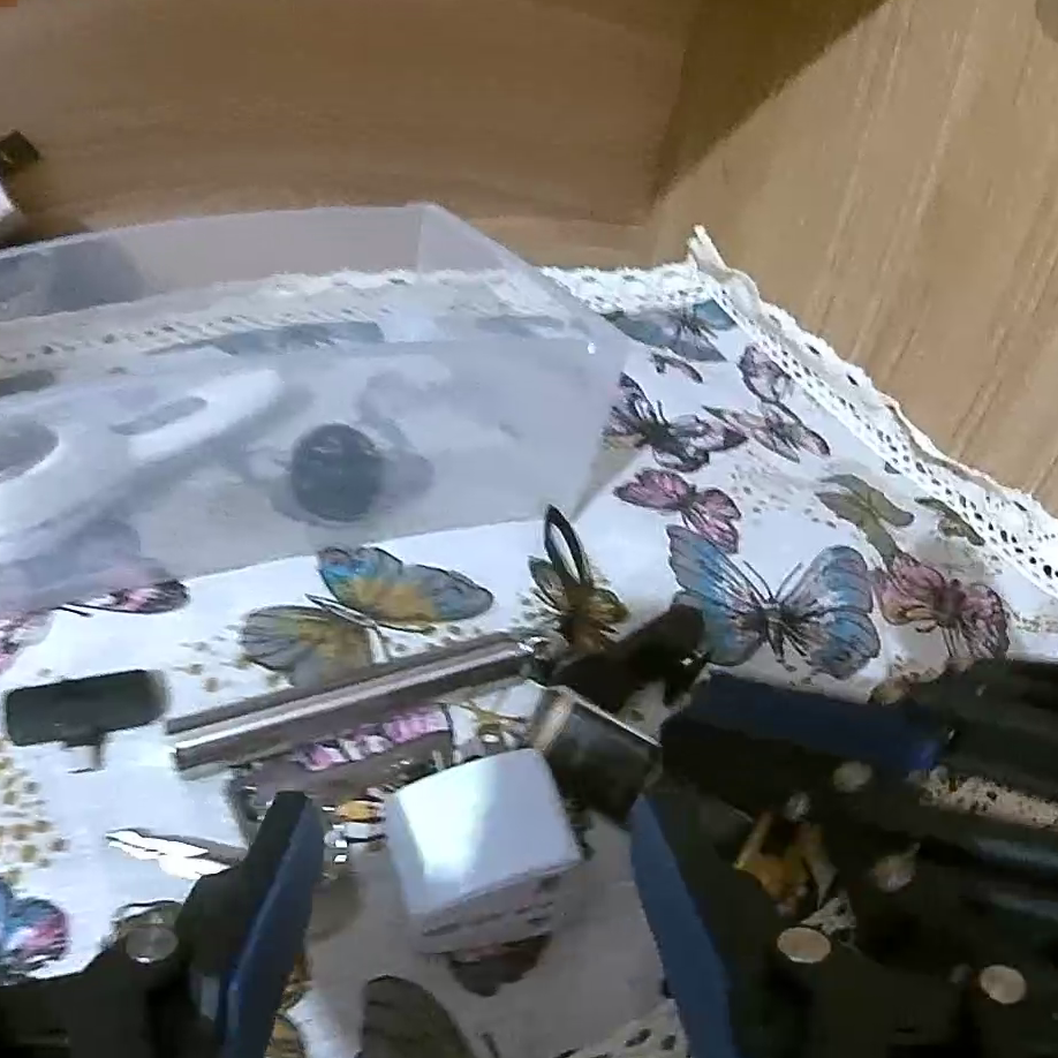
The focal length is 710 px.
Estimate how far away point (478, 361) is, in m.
0.193
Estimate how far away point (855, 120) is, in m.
0.282
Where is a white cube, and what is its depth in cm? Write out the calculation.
Location: (485, 853)
Edges: (399, 881), (573, 828)
Size in the image = √((573 − 399)² + (881 − 828)²) = 182 px
Physical size ≈ 3.5 cm
Depth = focal length × physical size / size in the image = 710 × 3.5 / 182 = 13.7 cm
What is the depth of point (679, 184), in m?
0.423
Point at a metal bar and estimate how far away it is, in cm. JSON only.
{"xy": [353, 697], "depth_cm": 18.2}
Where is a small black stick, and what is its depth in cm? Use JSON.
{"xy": [84, 709], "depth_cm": 16.4}
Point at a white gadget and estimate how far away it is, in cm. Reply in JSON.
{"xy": [19, 484], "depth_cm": 15.5}
